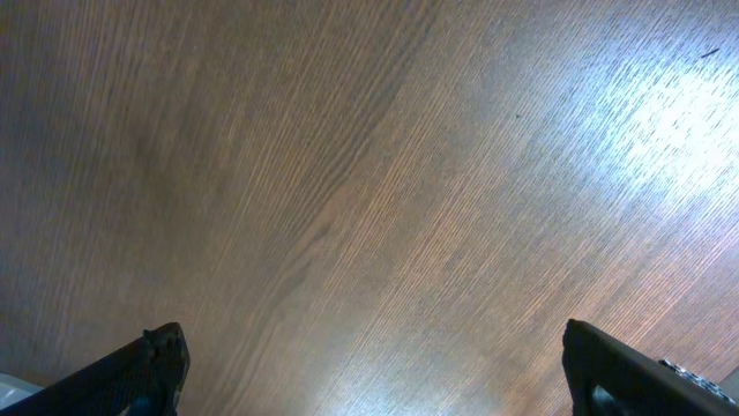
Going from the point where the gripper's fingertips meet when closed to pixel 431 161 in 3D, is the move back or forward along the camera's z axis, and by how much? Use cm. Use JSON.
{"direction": "forward", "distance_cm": 18.3}

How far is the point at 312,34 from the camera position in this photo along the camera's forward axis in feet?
0.826

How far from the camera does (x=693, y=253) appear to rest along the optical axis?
0.295m

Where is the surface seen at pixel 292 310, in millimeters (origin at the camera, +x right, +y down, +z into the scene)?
(-65, 91, 329)

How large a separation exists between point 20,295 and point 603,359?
0.450m

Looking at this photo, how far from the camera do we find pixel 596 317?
0.319 m

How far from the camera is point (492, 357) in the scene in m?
0.338

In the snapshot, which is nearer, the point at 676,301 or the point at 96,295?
the point at 676,301

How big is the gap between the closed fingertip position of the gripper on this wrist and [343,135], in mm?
200

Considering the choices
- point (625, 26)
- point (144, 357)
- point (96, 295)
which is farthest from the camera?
point (96, 295)

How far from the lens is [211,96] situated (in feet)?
0.883

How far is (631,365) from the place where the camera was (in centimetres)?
6.8

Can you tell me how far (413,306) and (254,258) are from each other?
0.141m

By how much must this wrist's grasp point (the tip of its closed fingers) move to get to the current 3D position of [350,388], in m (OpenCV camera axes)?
(-0.015, 0.140, 0.263)

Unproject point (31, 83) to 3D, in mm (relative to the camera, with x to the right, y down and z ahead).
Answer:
(-245, -90, 272)

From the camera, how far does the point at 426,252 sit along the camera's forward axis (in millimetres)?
304

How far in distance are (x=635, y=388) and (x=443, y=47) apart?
232mm

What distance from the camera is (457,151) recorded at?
0.902 feet

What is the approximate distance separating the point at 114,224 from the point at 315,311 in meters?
0.183

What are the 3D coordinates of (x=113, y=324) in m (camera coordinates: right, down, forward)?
(-0.234, 0.109, 0.344)

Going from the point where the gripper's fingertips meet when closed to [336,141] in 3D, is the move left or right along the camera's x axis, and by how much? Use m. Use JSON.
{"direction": "left", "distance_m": 0.022}

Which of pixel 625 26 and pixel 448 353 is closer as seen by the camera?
pixel 625 26

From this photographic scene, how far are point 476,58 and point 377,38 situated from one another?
0.069 metres

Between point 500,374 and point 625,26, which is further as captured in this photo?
point 500,374

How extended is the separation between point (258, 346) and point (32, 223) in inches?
8.50

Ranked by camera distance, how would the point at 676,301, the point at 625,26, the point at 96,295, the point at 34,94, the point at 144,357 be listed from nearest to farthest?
the point at 144,357
the point at 625,26
the point at 34,94
the point at 676,301
the point at 96,295

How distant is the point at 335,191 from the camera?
0.289 meters
